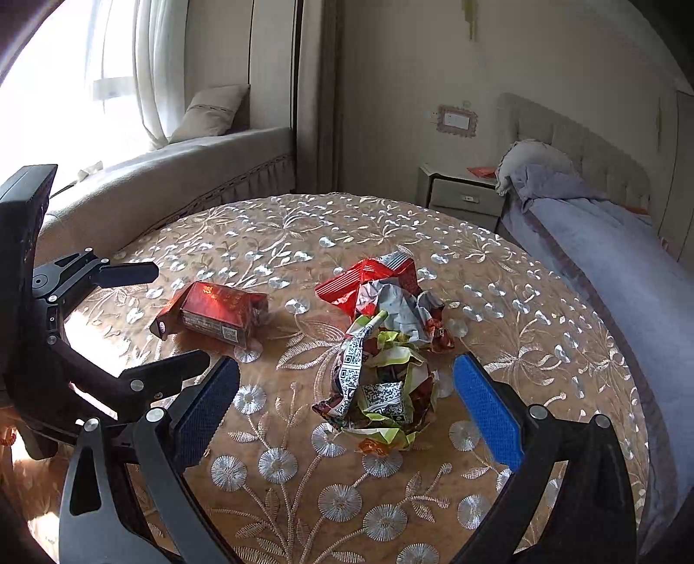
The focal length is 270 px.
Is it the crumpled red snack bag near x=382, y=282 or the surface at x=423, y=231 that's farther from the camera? The surface at x=423, y=231.
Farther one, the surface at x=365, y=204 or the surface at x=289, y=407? The surface at x=365, y=204.
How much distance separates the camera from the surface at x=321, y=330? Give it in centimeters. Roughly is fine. Approx. 23 cm.
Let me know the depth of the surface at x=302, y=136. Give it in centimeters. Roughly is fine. Approx. 117 cm.
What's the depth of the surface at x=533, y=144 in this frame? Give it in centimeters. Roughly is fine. Approx. 113 cm.
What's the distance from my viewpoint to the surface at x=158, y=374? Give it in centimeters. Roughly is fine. Approx. 11 cm.
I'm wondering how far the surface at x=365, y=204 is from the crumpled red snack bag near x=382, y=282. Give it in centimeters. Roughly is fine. Approx. 34 cm.
